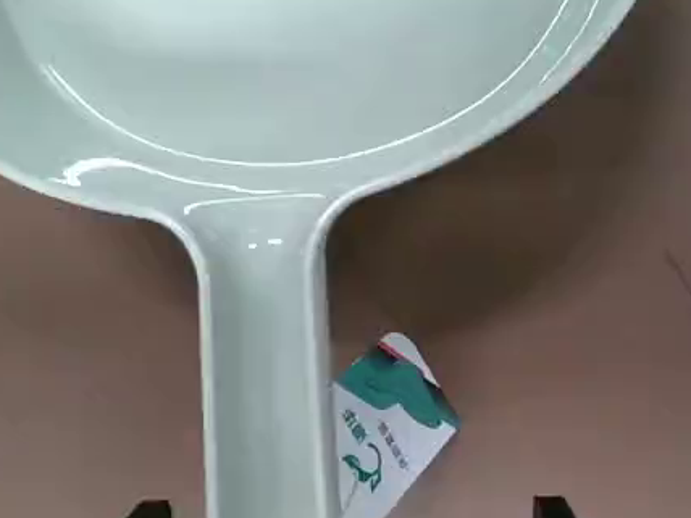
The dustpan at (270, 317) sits 14.9 cm from the camera.
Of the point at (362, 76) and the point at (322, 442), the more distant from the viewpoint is the point at (362, 76).
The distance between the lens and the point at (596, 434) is 20.5 cm.
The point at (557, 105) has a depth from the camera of 19.9 cm.
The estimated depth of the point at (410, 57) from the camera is 19.9 cm.
